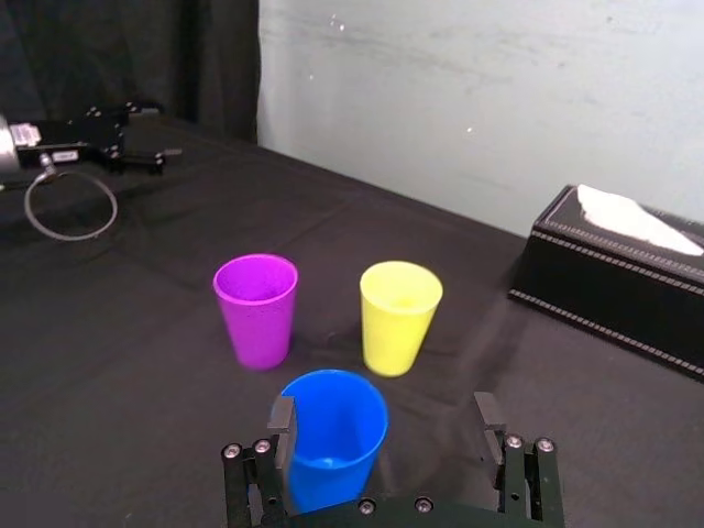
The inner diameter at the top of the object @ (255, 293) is 0.059 m.
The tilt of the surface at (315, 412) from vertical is 5°.
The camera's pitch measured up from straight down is 56°.
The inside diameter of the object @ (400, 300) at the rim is 0.058 m.
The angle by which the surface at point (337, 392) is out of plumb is 7°.
